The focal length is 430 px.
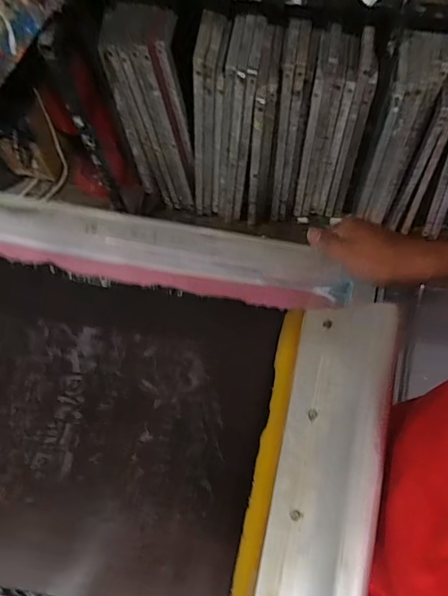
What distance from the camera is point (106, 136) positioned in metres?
1.696

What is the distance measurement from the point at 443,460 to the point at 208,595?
0.245m

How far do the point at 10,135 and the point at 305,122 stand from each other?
90.6 centimetres

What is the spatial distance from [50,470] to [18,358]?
0.431 ft

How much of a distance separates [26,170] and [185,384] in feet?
4.713

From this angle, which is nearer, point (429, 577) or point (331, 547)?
point (429, 577)

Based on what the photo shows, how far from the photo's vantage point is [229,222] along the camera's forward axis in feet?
5.393

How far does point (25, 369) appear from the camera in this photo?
0.471 metres

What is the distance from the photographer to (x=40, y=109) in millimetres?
1543

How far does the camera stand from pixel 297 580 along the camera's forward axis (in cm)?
30.6

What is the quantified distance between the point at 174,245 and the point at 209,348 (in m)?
0.116

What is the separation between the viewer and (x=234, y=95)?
4.091 ft

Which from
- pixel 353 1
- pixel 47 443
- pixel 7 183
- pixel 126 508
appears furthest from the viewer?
pixel 7 183

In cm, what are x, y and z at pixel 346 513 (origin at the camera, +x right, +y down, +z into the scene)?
(10.8, 18.8, 32.6)

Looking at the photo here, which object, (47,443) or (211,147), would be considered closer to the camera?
(47,443)

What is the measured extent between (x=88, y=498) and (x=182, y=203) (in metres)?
1.344

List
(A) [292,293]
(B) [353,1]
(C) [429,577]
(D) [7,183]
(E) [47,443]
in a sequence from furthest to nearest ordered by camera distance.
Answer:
(D) [7,183] → (B) [353,1] → (A) [292,293] → (E) [47,443] → (C) [429,577]

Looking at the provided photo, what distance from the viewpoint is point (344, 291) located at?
1.614ft

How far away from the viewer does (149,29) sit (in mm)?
1412

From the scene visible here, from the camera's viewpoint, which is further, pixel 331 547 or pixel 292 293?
pixel 292 293

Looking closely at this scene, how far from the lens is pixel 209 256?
503 mm

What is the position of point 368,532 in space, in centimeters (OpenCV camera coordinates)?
(12.4, 20.1, 31.3)

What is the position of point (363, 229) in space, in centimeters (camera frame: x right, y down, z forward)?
(14.2, -5.7, 45.5)
